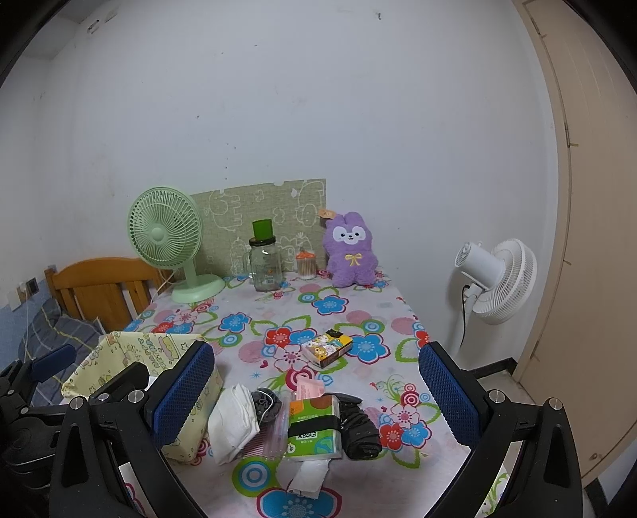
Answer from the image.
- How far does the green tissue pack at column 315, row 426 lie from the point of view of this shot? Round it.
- Depth: 22 centimeters.
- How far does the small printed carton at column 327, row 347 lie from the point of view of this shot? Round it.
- Depth: 39 centimeters.
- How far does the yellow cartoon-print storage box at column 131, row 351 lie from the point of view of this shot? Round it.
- Depth: 31 centimeters.
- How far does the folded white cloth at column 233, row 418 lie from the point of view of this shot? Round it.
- Depth: 22 centimeters.
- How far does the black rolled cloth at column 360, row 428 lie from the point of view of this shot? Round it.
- Depth: 23 centimeters.
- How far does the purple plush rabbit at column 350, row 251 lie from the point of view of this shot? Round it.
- Depth: 64 centimeters.
